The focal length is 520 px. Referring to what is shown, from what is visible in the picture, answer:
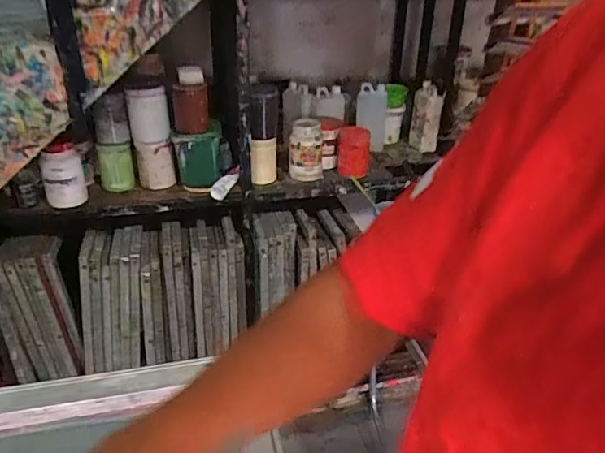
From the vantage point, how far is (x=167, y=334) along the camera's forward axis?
1.538 m

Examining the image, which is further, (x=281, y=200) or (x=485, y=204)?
(x=281, y=200)

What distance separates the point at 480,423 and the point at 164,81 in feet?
4.002

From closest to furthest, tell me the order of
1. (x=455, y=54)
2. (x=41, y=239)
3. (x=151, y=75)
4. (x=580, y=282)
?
1. (x=580, y=282)
2. (x=151, y=75)
3. (x=41, y=239)
4. (x=455, y=54)

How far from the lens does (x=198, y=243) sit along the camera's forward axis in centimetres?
145.7

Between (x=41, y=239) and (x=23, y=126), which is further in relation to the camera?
(x=41, y=239)

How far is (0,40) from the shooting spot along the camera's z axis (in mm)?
919

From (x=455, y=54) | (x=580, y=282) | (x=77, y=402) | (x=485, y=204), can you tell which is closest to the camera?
(x=580, y=282)

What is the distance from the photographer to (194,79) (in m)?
1.255

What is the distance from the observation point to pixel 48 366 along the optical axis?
4.918 feet

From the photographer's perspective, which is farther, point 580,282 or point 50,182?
point 50,182

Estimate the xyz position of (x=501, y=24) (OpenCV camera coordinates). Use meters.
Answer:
(0.485, -0.493, 1.258)

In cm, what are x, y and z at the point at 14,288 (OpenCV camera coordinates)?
(-75.4, 16.3, 134.7)

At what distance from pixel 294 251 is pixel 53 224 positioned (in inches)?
26.38

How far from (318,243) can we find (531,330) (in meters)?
1.288

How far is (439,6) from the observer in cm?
165.9

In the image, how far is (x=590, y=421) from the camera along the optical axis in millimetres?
200

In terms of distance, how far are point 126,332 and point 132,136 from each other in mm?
558

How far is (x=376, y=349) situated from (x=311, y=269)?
109.6 centimetres

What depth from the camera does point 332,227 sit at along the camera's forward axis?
1537 millimetres

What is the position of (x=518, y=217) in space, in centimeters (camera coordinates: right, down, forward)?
(10.7, -0.5, 25.5)

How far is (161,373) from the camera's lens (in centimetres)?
58.6

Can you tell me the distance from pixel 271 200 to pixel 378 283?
116.7 cm
